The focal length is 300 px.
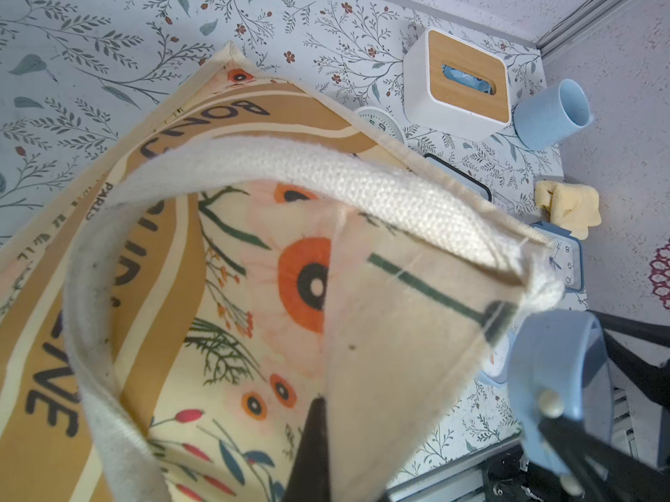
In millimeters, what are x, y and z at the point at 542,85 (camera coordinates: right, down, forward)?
(453, -339, 641)

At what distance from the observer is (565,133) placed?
1.786 feet

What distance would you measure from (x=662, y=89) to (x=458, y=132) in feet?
1.369

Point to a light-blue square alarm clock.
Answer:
(555, 372)

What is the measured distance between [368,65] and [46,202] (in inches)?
17.38

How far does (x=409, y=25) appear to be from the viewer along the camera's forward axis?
51.3 cm

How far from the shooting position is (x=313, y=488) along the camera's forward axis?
0.062 metres

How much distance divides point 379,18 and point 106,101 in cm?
41.9

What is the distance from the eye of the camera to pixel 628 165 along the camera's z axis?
1.962 ft

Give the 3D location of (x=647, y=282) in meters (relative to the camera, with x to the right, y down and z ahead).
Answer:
(0.618, 0.058, 0.586)

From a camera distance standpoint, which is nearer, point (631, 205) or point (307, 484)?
point (307, 484)

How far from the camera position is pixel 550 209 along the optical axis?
0.577m

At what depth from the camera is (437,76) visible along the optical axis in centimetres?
43.8

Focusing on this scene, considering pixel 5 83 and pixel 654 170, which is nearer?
pixel 5 83

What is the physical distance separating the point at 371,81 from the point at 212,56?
232mm

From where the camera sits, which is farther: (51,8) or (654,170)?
(654,170)

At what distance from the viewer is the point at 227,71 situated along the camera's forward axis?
36.9cm

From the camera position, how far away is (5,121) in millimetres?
290
